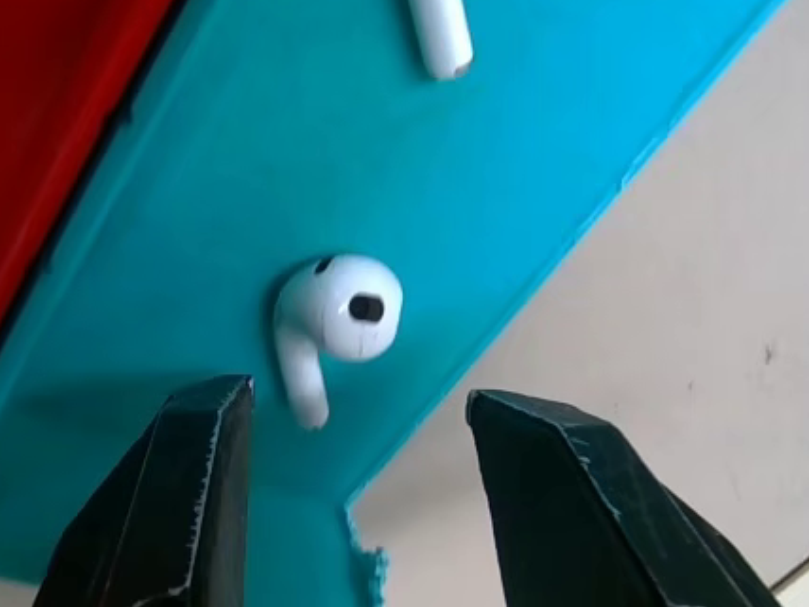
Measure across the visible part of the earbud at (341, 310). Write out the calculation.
Real span ~ 2.2 cm
Edges: (284, 379), (380, 264)
Apparent span = sqrt((380 - 284)**2 + (379 - 264)**2) = 150 px
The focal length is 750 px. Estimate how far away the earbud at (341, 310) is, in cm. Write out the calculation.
Depth = focal length * real span / apparent span = 750 * 2.2 / 150 = 11.0 cm
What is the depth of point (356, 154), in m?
0.099
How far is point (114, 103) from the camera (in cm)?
7.8
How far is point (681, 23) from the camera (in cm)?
10.0
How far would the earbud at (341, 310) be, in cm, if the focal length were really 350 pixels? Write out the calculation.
Depth = focal length * real span / apparent span = 350 * 2.2 / 150 = 5.1 cm
